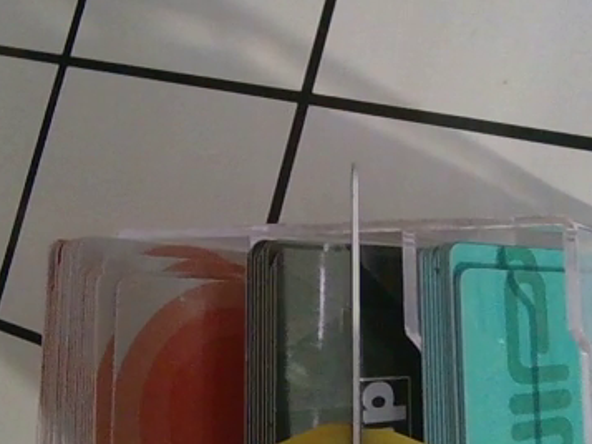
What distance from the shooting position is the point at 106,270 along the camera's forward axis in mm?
129

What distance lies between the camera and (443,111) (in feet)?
0.63

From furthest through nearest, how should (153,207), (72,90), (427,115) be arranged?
(72,90) → (153,207) → (427,115)

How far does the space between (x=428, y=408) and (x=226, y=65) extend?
13.8 centimetres

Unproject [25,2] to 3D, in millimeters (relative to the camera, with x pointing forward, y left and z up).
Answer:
(262, 105, 86)

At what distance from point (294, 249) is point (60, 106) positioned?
147 millimetres

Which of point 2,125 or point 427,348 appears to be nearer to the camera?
point 427,348

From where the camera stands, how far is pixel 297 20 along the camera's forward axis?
0.21 meters

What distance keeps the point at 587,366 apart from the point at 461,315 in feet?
0.11

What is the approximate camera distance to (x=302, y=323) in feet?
0.44

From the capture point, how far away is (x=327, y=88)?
0.677ft

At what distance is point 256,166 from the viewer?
212mm

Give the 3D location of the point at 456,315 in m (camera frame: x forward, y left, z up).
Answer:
(0.130, -0.032, -0.019)

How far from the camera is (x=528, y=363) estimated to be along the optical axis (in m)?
0.13

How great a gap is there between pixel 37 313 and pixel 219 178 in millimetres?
84

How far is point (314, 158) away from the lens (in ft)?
0.67

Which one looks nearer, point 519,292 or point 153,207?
point 519,292

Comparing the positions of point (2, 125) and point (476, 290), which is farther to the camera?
point (2, 125)

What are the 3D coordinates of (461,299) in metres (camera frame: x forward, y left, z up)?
(0.129, -0.033, -0.015)

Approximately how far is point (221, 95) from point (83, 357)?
0.12 m

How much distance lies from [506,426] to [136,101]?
0.547ft

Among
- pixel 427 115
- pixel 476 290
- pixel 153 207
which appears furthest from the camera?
pixel 153 207

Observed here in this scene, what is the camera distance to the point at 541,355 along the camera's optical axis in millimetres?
131
